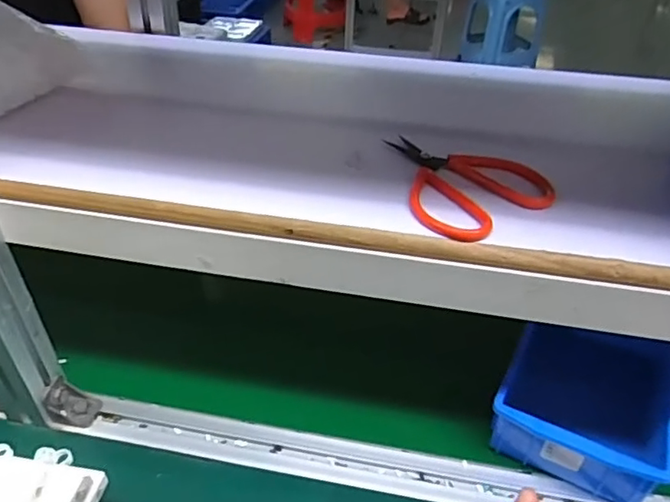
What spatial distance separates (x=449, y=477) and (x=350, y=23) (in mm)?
2520

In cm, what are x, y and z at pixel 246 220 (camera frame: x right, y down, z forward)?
(-5.7, -2.0, 37.3)

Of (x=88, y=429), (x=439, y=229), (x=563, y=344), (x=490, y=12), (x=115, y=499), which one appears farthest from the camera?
(x=490, y=12)

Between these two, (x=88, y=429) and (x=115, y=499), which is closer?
(x=115, y=499)

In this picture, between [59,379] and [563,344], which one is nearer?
[59,379]

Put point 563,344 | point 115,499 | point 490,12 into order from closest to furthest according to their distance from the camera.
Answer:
1. point 115,499
2. point 563,344
3. point 490,12

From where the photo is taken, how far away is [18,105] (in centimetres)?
46.3

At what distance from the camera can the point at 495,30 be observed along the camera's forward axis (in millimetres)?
2624

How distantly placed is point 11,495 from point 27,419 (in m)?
0.15

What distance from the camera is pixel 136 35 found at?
2.008 ft

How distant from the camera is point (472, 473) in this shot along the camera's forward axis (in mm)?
484

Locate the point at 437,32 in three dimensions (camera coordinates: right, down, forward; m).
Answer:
(0.482, -1.027, 2.721)

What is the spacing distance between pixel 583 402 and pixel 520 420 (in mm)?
160

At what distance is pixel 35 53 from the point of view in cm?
45.5

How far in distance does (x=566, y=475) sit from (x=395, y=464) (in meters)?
0.14

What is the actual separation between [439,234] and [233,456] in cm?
26.9

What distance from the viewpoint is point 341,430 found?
2.025ft

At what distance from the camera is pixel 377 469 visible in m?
0.49

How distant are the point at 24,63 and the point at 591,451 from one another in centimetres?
52.7

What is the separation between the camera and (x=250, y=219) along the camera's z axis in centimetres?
37.2

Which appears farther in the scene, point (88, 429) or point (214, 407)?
point (214, 407)

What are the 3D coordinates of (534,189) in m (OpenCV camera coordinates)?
(0.137, -0.042, 0.398)

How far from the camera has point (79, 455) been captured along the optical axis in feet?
1.58
